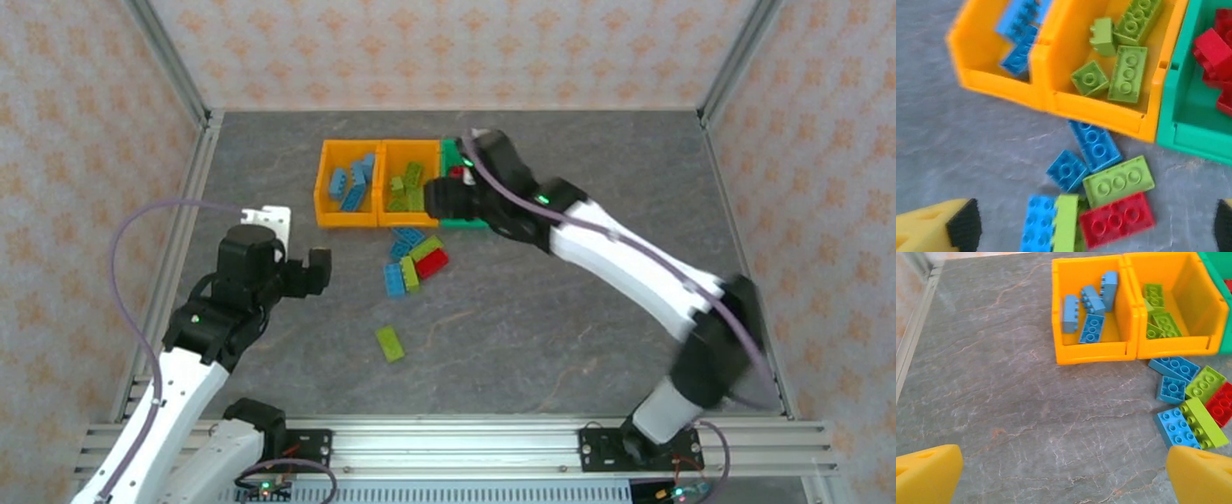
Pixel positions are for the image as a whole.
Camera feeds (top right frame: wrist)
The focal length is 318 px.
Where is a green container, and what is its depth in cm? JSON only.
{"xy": [1230, 147], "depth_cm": 25.6}
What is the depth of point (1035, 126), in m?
0.367
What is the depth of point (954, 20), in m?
0.470
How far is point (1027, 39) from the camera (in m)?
0.384
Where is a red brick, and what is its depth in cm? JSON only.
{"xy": [1115, 219], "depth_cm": 28.6}
